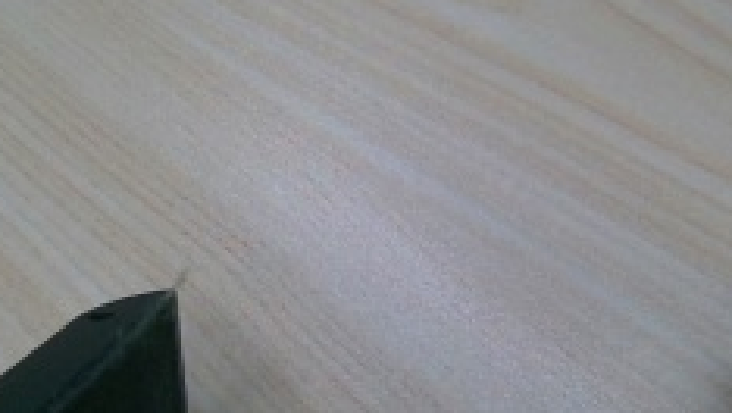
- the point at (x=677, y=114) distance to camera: 128 mm
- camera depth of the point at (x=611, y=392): 99 mm
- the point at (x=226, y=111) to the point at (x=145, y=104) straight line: 16 mm
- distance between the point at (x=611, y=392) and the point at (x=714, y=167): 49 mm
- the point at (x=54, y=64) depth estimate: 144 mm
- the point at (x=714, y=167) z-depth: 120 mm
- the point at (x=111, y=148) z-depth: 131 mm
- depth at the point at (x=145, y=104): 137 mm
